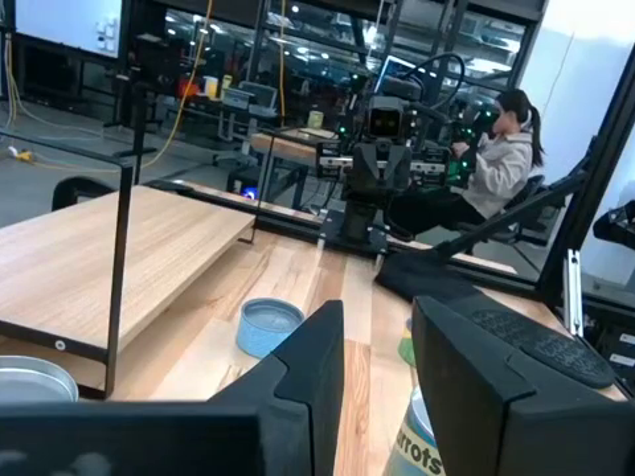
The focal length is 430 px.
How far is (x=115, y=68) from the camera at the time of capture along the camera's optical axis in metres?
3.367

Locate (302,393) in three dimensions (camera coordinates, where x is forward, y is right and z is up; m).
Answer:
(0.060, -0.002, -0.022)

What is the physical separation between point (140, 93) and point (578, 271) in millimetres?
3401

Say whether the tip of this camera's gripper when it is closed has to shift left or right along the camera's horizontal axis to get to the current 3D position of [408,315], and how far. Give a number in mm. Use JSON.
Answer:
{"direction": "right", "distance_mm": 108}

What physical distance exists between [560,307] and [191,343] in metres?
0.641

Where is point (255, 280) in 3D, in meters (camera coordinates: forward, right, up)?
(0.575, -0.081, -0.057)

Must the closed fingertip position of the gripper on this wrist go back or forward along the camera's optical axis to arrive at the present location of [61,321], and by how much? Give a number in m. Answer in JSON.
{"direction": "forward", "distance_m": 0.216}

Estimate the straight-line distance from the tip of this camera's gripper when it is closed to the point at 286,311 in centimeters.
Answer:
34.9

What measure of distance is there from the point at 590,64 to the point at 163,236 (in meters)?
4.178

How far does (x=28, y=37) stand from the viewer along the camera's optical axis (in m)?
3.276

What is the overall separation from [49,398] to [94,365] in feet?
0.446

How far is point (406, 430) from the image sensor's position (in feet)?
0.741

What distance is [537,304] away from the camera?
735 mm

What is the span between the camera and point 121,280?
29.6 centimetres

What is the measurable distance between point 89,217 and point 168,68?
3.202 metres

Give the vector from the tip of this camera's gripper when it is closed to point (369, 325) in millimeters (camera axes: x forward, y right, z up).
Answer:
(415, 50, -88)

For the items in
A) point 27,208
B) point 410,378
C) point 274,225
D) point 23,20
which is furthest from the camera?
point 23,20

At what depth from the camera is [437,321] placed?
0.088m

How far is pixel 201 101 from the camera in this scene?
3.342 m

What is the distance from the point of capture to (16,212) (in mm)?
2249

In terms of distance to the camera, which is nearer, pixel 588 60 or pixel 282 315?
pixel 282 315

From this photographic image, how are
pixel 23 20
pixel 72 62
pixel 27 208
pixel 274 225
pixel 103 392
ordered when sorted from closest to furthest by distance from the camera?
pixel 103 392
pixel 274 225
pixel 27 208
pixel 23 20
pixel 72 62

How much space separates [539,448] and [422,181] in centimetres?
58.0

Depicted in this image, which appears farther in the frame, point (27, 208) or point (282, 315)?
point (27, 208)

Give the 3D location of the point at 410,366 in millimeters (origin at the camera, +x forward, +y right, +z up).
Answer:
(459, 102, -140)

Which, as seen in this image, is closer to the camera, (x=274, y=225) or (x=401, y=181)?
(x=401, y=181)

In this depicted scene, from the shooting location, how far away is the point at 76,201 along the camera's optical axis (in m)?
0.666
